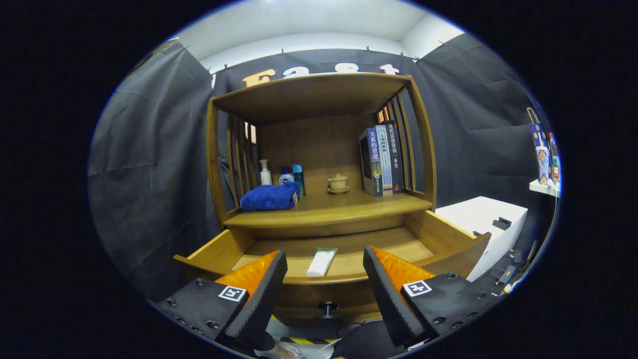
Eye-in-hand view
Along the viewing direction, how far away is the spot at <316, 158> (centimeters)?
I'd estimate 71 cm.
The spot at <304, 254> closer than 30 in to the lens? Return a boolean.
True
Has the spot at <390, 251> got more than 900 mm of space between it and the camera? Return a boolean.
False
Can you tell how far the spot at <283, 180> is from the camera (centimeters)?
Maybe 67 cm.
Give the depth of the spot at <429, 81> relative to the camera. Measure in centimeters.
Close to 90 cm.
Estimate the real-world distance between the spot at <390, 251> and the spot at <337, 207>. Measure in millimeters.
About 204 mm.
